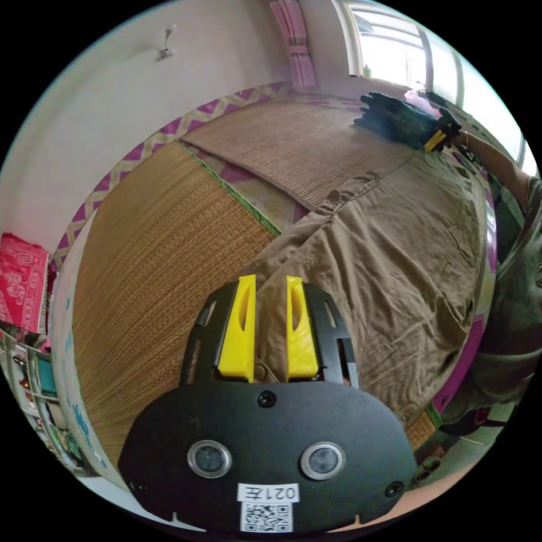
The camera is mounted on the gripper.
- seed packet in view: False
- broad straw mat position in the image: [155, 248]
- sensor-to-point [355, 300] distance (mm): 215
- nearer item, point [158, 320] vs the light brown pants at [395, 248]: light brown pants at [395, 248]
